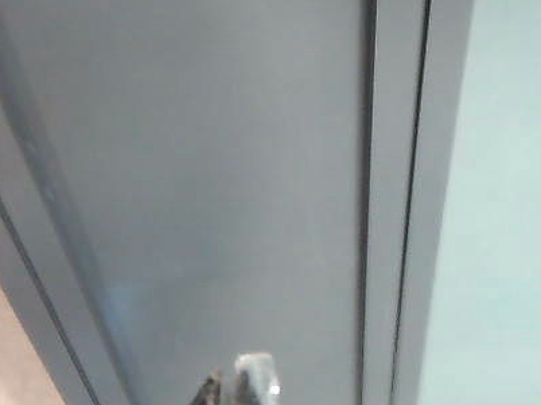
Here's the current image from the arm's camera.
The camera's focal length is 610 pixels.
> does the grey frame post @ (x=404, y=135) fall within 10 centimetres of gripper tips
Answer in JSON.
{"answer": false}
